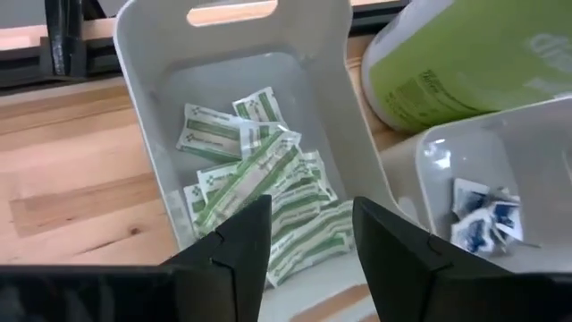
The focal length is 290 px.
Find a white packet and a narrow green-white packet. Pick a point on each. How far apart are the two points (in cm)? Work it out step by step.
White packet: at (256, 107), depth: about 21.9 cm
Narrow green-white packet: at (277, 157), depth: about 20.5 cm
Offset across the image: about 4.1 cm
Depth offset = 21.9 - 20.5 = 1.4 cm
Total distance = sqrt(offset across the image^2 + depth offset^2) = sqrt(4.1^2 + 1.4^2) = 4.3 cm
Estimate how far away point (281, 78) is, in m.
0.240
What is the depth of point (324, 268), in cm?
22.2
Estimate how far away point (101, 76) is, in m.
0.203
